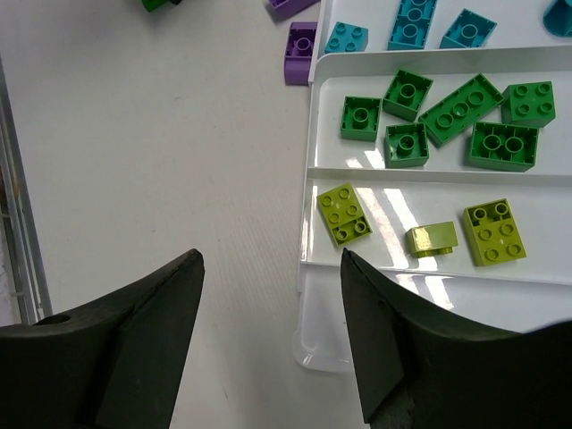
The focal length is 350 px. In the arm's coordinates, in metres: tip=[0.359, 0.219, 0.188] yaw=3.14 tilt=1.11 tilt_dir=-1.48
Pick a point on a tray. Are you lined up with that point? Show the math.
Tray: at (521, 295)
Going straight down, the gripper lands at: (312, 277)
Error right in the image ~ 0.167 m
Error up in the image ~ -0.015 m
Image right, in the arm's axes = (cos(yaw), sin(yaw)) = (cos(3.14), sin(3.14)) = (-1.000, 0.002)
Image up, in the arm's axes = (-sin(yaw), cos(yaw)) = (-0.002, -1.000)
Move = error right * image right + error up * image up = 0.167 * (-1.000, 0.002) + (-0.015) * (-0.002, -1.000) = (-0.167, 0.015) m
Target = tip + move = (0.359, 0.219) + (-0.167, 0.015) = (0.192, 0.234) m
Distance to move = sqrt((-0.167)**2 + 0.015**2) = 0.168 m
Lined up (within 0.02 m)? 0.168 >= 0.02, so no
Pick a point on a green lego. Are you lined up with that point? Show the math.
Green lego: at (340, 207)
Going straight down, the gripper lands at: (312, 277)
Error right in the image ~ 0.027 m
Error up in the image ~ 0.058 m
Image right, in the arm's axes = (cos(yaw), sin(yaw)) = (cos(3.14), sin(3.14)) = (-1.000, 0.002)
Image up, in the arm's axes = (-sin(yaw), cos(yaw)) = (-0.002, -1.000)
Move = error right * image right + error up * image up = 0.027 * (-1.000, 0.002) + 0.058 * (-0.002, -1.000) = (-0.027, -0.058) m
Target = tip + move = (0.359, 0.219) + (-0.027, -0.058) = (0.332, 0.161) m
Distance to move = sqrt((-0.027)**2 + (-0.058)**2) = 0.064 m
Lined up (within 0.02 m)? 0.064 >= 0.02, so no
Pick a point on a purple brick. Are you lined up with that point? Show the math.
Purple brick: at (302, 31)
Going straight down, the gripper lands at: (312, 277)
Error right in the image ~ -0.005 m
Error up in the image ~ 0.234 m
Image right, in the arm's axes = (cos(yaw), sin(yaw)) = (cos(3.14), sin(3.14)) = (-1.000, 0.002)
Image up, in the arm's axes = (-sin(yaw), cos(yaw)) = (-0.002, -1.000)
Move = error right * image right + error up * image up = -0.005 * (-1.000, 0.002) + 0.234 * (-0.002, -1.000) = (0.005, -0.234) m
Target = tip + move = (0.359, 0.219) + (0.005, -0.234) = (0.364, -0.015) m
Distance to move = sqrt(0.005**2 + (-0.234)**2) = 0.234 m
Lined up (within 0.02 m)? 0.234 >= 0.02, so no
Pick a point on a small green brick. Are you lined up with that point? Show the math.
Small green brick: at (407, 89)
Going straight down, the gripper lands at: (312, 277)
Error right in the image ~ 0.087 m
Error up in the image ~ 0.160 m
Image right, in the arm's axes = (cos(yaw), sin(yaw)) = (cos(3.14), sin(3.14)) = (-1.000, 0.002)
Image up, in the arm's axes = (-sin(yaw), cos(yaw)) = (-0.002, -1.000)
Move = error right * image right + error up * image up = 0.087 * (-1.000, 0.002) + 0.160 * (-0.002, -1.000) = (-0.087, -0.160) m
Target = tip + move = (0.359, 0.219) + (-0.087, -0.160) = (0.272, 0.059) m
Distance to move = sqrt((-0.087)**2 + (-0.160)**2) = 0.182 m
Lined up (within 0.02 m)? 0.182 >= 0.02, so no
